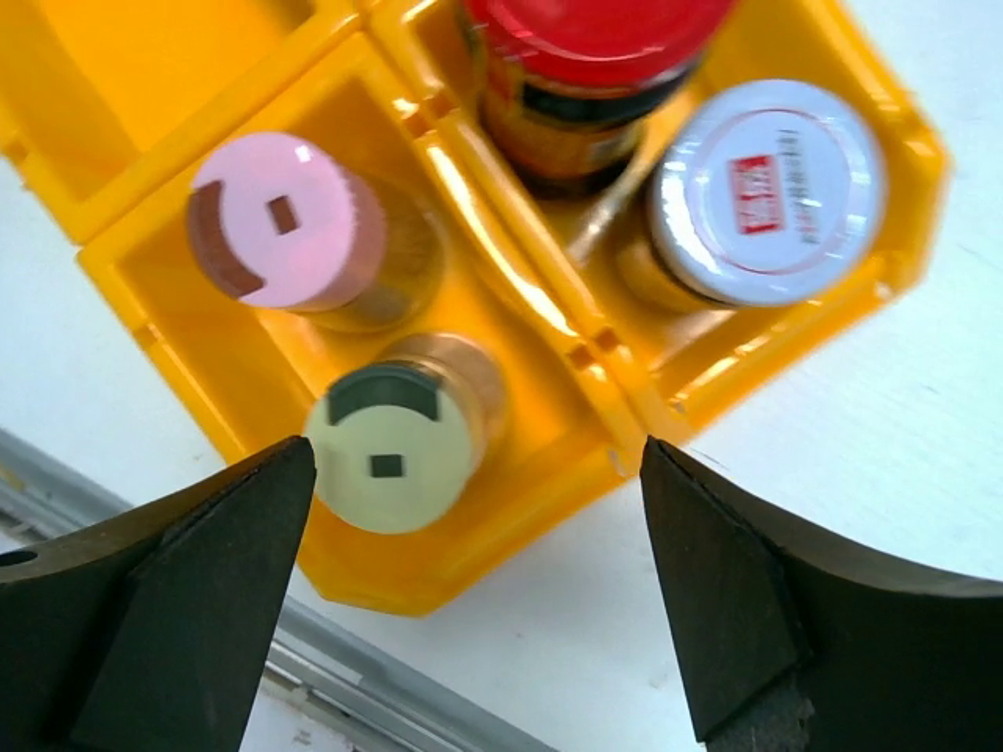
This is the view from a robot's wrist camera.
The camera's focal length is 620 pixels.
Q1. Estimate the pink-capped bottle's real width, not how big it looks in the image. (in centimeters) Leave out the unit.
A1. 4.1

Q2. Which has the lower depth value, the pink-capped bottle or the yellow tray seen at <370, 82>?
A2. pink-capped bottle

